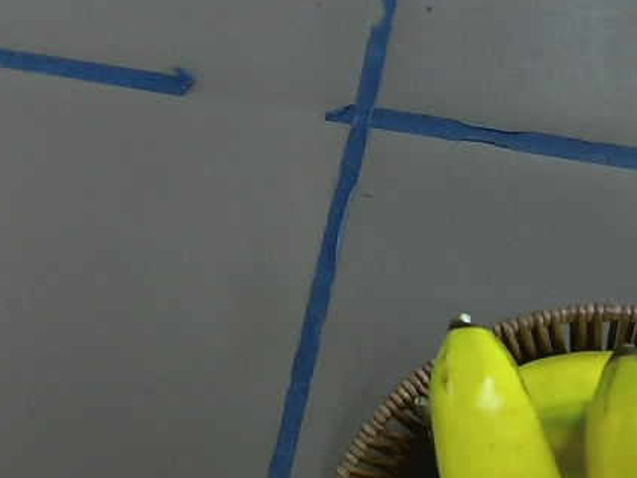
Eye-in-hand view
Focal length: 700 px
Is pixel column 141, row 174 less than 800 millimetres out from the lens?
yes

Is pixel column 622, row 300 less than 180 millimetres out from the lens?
no

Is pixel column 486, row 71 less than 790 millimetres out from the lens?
yes

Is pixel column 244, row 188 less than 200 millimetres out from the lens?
no

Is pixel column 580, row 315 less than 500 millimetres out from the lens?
yes

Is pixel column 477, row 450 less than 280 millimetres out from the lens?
yes

